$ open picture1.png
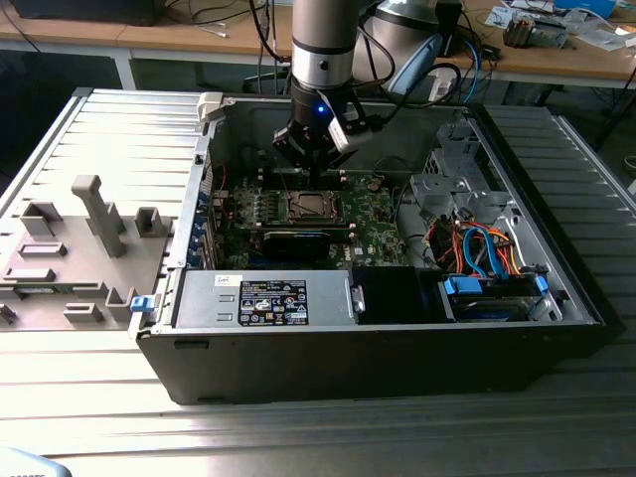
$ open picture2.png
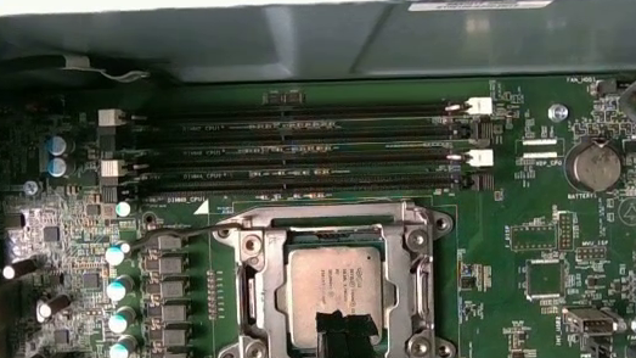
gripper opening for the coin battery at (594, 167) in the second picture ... 25 millimeters.
